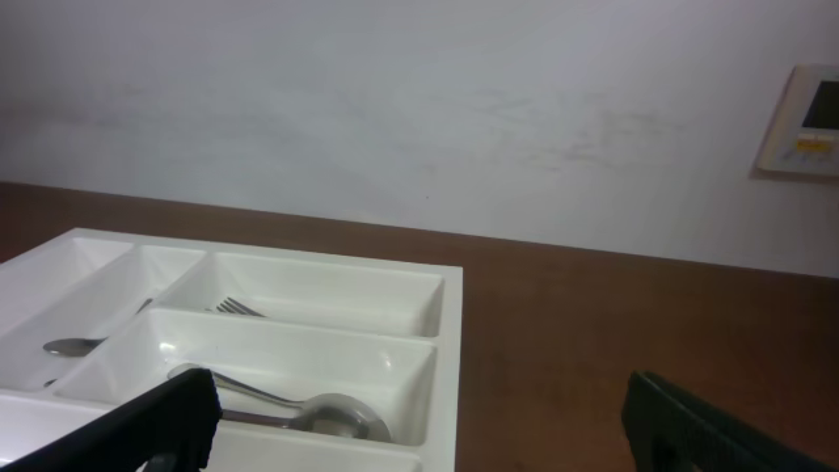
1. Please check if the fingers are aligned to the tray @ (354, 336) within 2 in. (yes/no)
No
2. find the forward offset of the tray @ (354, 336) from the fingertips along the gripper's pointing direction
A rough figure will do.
Estimated 8 in.
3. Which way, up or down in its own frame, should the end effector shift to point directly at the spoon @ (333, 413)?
You'd move down.
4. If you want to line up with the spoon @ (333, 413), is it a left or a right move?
Left, no doubt.
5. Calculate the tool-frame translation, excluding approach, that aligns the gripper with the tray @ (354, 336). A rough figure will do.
Go 2 in to the left and 6 in down.
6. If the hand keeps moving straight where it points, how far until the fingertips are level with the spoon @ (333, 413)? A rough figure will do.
Looks like 6 in.
